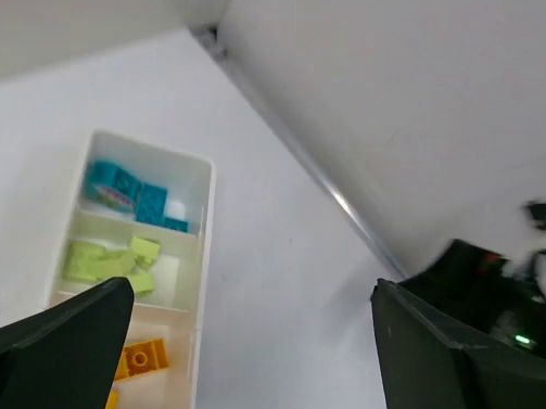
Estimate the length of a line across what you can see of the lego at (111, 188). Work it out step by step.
True span ≈ 4.6 cm
Edges: (105, 204), (121, 168)
Span in pixels = √((121 − 105)² + (204 − 168)²) = 39 px
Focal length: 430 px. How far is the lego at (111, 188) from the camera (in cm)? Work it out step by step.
Depth = focal length × true span ÷ span in pixels = 430 × 4.6 ÷ 39 = 50.7 cm
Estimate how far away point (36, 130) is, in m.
0.520
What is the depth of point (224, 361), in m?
0.507
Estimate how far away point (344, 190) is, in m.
0.727
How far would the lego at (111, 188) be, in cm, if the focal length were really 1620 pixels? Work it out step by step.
Depth = focal length × true span ÷ span in pixels = 1620 × 4.6 ÷ 39 = 191.1 cm
